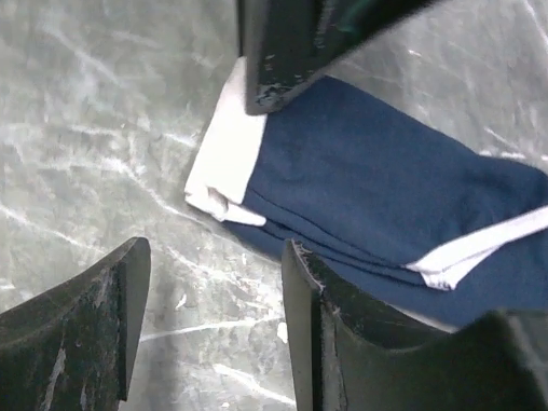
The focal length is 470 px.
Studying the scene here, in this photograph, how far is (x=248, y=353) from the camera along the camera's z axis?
0.646 ft

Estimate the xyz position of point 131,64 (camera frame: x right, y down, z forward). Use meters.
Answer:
(-0.059, -0.059, 0.188)

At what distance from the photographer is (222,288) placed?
0.640ft

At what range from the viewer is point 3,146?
0.168m

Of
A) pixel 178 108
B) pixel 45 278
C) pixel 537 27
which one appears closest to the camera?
pixel 45 278

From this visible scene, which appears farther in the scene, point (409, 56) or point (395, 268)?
point (409, 56)

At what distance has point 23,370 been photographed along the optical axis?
2.33 inches

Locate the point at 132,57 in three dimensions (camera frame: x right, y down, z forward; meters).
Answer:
(-0.059, -0.061, 0.188)

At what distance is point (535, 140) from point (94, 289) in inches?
9.94

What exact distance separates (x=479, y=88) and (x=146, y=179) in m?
0.182

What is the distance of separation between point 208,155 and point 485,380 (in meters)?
0.162

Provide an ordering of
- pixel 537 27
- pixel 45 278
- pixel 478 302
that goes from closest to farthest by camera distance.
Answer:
pixel 45 278
pixel 478 302
pixel 537 27

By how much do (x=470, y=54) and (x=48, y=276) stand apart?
234 millimetres

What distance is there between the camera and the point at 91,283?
10.4 centimetres

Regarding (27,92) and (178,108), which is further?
(178,108)

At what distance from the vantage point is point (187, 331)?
0.188 m

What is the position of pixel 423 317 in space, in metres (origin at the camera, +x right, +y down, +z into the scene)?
(0.067, 0.050, 0.218)

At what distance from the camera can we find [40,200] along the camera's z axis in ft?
0.561

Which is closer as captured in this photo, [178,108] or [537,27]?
[178,108]

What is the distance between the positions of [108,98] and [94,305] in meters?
0.114

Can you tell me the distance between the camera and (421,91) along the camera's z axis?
241 millimetres

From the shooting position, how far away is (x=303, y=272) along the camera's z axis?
0.373ft

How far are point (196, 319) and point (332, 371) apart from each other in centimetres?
12.4
